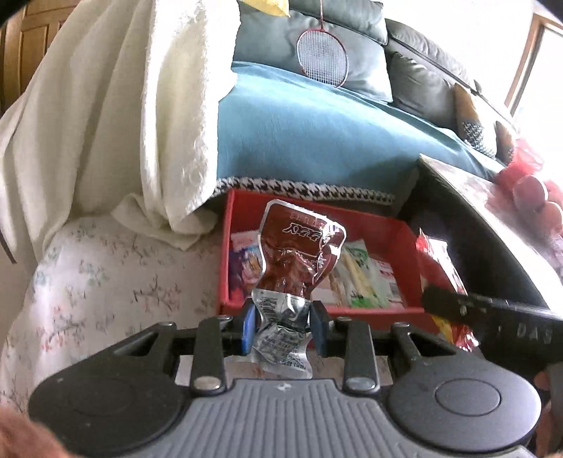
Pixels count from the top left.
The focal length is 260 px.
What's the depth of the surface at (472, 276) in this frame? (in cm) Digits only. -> 32.2
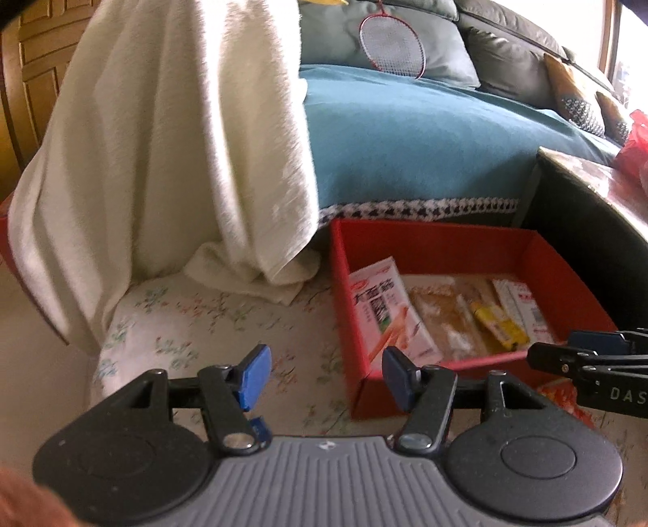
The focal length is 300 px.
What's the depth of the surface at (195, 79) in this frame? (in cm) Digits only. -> 16.9
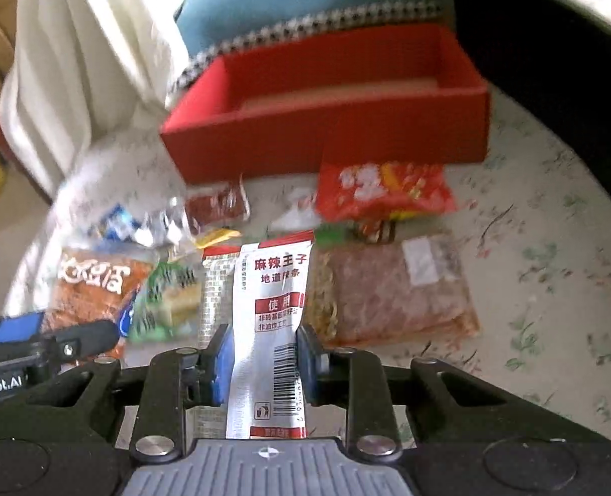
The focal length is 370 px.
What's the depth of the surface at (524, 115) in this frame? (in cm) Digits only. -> 33.0
